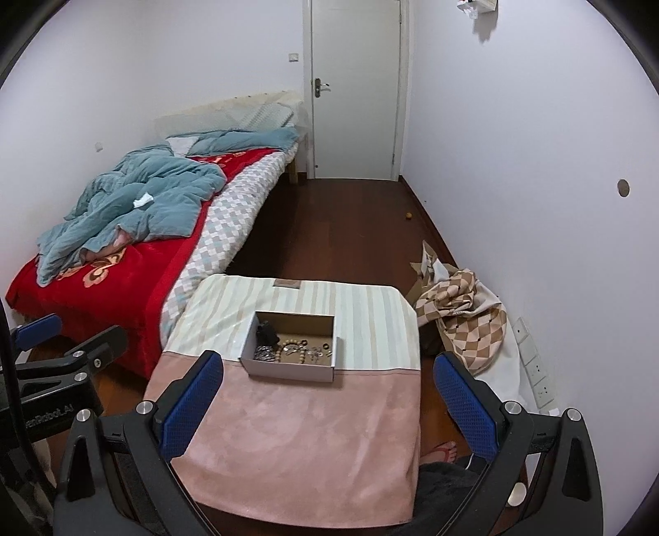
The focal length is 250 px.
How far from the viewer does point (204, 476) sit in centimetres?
31.6

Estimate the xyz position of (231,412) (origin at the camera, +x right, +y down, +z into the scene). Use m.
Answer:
(-0.189, 0.259, 0.423)

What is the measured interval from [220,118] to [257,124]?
1.275 ft

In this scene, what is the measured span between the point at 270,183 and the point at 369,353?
3.812 ft

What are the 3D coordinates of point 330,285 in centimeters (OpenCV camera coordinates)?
(0.8, 1.4, 68.8)

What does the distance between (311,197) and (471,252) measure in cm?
143.7

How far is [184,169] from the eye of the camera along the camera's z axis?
40.69 inches

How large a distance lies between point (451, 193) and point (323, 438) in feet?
4.775

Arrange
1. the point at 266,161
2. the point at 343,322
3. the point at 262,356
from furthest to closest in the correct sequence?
the point at 266,161, the point at 343,322, the point at 262,356

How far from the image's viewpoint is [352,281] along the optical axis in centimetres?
136.6

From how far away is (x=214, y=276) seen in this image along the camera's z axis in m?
0.706

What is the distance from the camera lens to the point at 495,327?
75.8 cm

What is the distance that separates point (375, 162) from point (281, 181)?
38.07 inches

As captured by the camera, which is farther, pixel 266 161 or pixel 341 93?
pixel 341 93

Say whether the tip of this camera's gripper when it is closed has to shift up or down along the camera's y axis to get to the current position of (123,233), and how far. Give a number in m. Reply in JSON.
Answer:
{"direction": "up", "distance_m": 0.216}

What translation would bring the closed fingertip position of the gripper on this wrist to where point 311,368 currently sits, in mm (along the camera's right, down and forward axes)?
(-31, 124, 313)

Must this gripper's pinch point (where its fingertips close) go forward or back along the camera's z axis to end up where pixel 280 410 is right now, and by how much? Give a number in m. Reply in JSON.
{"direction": "forward", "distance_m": 0.305}

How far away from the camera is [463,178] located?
45.90 inches

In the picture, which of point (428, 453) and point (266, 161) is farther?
point (266, 161)

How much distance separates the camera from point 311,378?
0.471m

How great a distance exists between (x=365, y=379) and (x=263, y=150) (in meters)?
1.687

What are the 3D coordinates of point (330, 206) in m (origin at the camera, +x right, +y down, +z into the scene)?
(0.021, -0.591, 2.006)

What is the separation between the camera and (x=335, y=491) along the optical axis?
318mm

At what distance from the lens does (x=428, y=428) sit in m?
0.771

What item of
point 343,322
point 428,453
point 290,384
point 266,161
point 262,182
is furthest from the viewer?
point 266,161

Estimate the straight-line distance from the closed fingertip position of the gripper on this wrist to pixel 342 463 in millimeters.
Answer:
365

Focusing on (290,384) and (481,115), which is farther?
(481,115)
